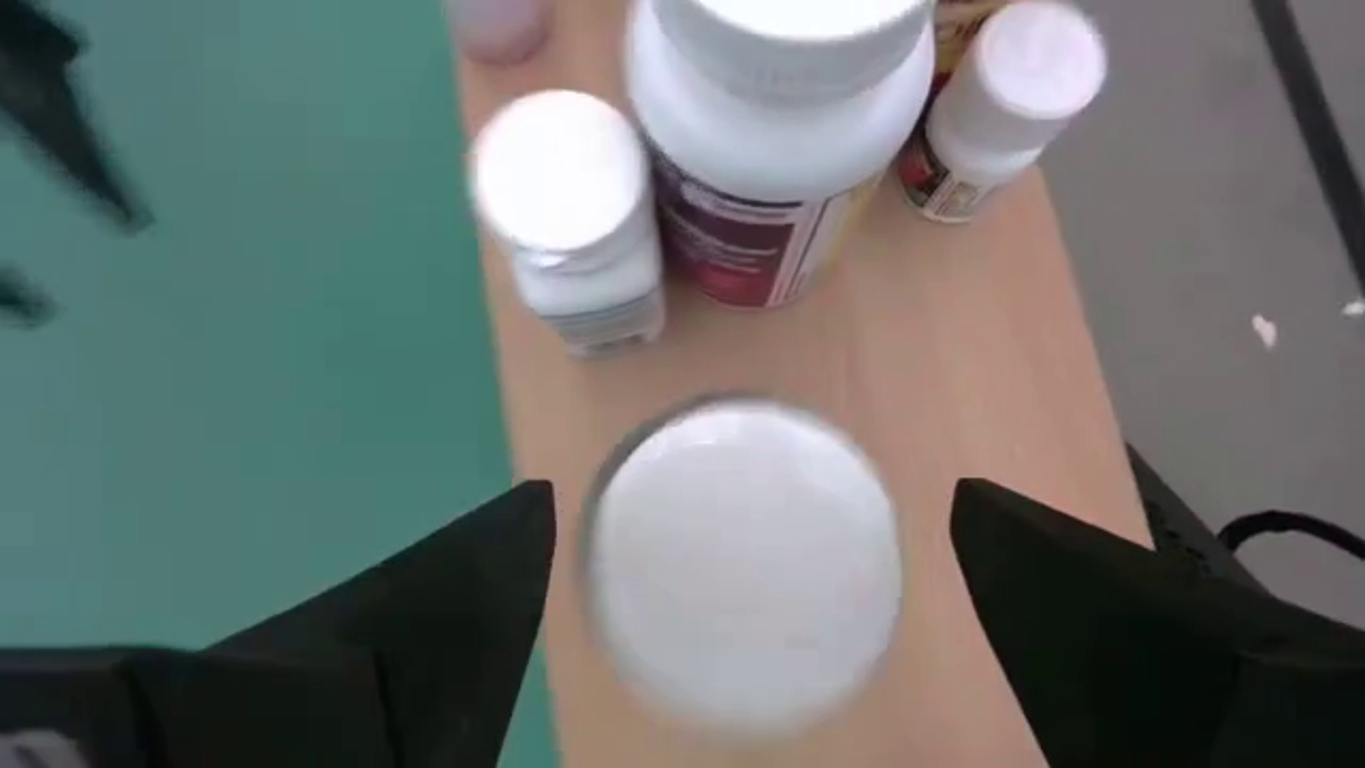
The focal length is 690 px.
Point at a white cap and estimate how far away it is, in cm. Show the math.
Location: (794, 50)
Edges: (677, 49), (913, 49)
Size in pixels = 913 - 677 = 236 px
Physical size ≈ 4.4 cm
Depth = focal length * physical size / size in pixels = 690 * 4.4 / 236 = 12.9 cm
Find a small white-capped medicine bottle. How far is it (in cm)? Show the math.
Location: (561, 163)
Edges: (489, 234), (654, 211)
Size in pixels = sqrt((654 - 489)^2 + (234 - 211)^2) = 167 px
Physical size ≈ 4.0 cm
Depth = focal length * physical size / size in pixels = 690 * 4.0 / 167 = 16.5 cm
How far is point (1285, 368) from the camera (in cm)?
124.4
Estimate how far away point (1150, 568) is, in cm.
7.3
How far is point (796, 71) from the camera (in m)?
0.124
